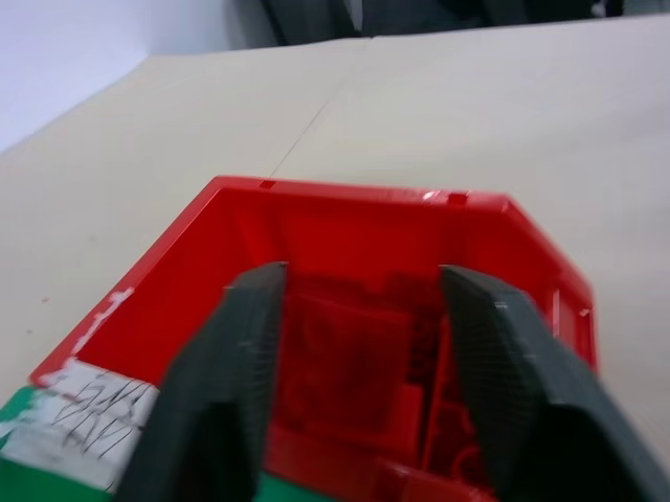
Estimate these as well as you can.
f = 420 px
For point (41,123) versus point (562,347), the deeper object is point (41,123).
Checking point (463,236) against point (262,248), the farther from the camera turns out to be point (262,248).
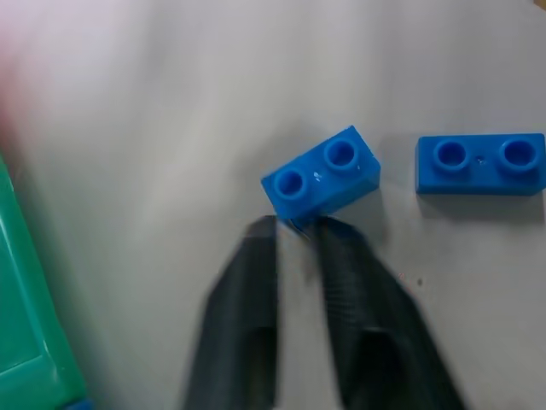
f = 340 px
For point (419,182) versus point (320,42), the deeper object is point (320,42).
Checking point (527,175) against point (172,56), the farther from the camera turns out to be point (172,56).
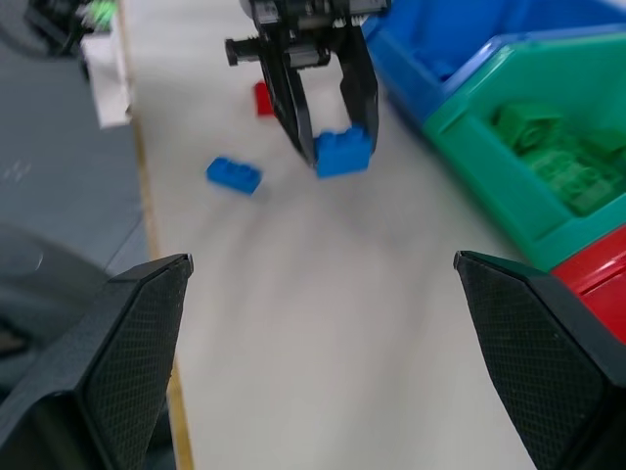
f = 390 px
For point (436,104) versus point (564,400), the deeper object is point (436,104).
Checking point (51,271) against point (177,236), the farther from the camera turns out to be point (51,271).
